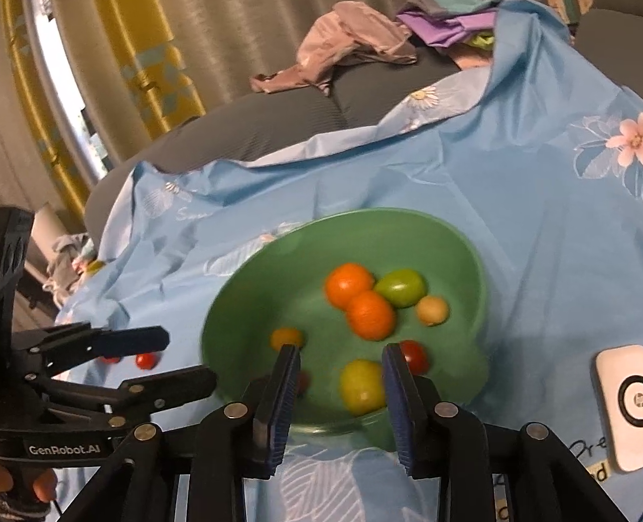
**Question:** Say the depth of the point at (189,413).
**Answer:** 25.2 centimetres

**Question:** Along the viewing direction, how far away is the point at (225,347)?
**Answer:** 22.8 centimetres

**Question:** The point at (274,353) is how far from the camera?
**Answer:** 26.4 centimetres

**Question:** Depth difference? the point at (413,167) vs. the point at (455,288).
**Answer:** 21.8 centimetres

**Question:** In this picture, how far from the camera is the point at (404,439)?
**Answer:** 7.1 centimetres

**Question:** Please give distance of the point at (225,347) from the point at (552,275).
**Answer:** 29.5 centimetres

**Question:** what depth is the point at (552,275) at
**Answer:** 22.9 centimetres

